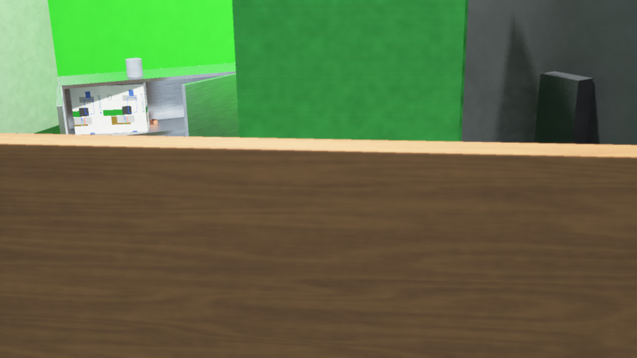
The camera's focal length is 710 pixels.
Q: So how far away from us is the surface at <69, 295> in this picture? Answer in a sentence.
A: The camera is 37.6 cm from the surface at <69, 295>.
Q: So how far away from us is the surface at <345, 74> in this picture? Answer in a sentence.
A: The camera is 66.3 cm from the surface at <345, 74>.
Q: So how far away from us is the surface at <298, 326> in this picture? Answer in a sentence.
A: The camera is 36.4 cm from the surface at <298, 326>.
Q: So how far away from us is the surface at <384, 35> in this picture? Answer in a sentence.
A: The camera is 64.8 cm from the surface at <384, 35>.
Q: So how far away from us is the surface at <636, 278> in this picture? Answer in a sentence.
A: The camera is 33.2 cm from the surface at <636, 278>.
